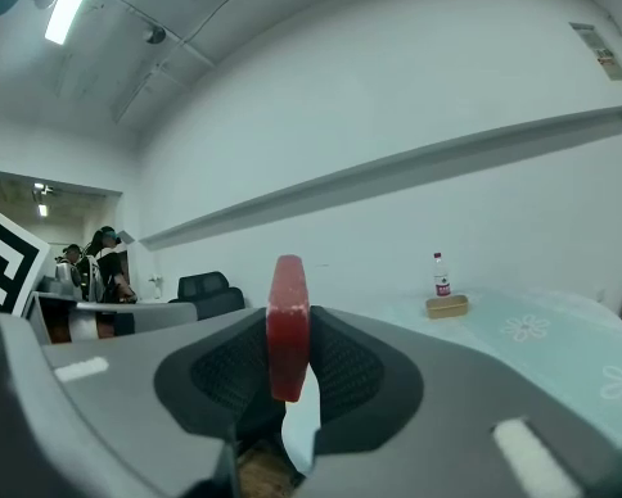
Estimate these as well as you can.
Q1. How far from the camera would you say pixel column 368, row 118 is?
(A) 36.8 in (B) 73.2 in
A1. A

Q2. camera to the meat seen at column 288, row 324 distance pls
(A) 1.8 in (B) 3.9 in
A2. B

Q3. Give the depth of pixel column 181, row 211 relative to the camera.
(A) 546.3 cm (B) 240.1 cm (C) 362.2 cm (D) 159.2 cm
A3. D

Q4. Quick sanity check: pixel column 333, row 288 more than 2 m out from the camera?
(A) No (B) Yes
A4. A

